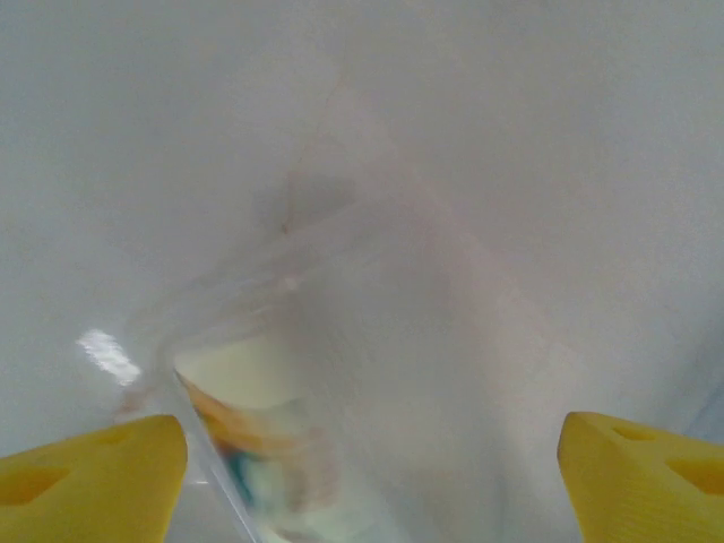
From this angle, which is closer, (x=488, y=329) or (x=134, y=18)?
(x=134, y=18)

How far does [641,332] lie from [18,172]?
204mm

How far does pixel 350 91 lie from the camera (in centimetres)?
13.3

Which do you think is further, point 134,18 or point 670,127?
point 670,127

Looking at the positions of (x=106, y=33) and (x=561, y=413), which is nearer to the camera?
(x=106, y=33)

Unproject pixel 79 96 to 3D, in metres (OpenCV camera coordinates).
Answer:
(-0.079, -0.049, 0.124)

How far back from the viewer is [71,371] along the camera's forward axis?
13.3 cm

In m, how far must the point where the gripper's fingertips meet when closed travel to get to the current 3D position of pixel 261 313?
0.059

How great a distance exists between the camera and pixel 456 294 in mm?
145

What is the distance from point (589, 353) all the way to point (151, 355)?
0.145 metres

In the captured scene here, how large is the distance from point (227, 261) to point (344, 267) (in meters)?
0.035

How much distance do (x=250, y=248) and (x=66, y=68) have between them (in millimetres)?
70

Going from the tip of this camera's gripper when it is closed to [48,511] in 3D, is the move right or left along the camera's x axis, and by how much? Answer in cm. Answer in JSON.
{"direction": "left", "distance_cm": 4.3}

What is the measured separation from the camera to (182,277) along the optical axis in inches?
5.26

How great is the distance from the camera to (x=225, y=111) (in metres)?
0.129

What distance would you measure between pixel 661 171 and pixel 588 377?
0.244ft

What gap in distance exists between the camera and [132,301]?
13.3 cm

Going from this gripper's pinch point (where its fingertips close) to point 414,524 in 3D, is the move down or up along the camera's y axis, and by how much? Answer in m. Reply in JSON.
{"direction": "down", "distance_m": 0.054}

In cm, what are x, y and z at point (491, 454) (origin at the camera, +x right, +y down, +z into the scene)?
(4.5, 6.4, 15.5)

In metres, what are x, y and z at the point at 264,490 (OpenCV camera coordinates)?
(-0.032, 0.072, 0.146)

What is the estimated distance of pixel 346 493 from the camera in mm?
150

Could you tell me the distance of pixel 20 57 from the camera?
12.1 centimetres

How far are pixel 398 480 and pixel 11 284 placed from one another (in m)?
0.135

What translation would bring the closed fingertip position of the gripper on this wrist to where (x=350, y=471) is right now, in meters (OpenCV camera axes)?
(-0.006, 0.032, 0.055)

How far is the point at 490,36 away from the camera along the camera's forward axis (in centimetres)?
13.5
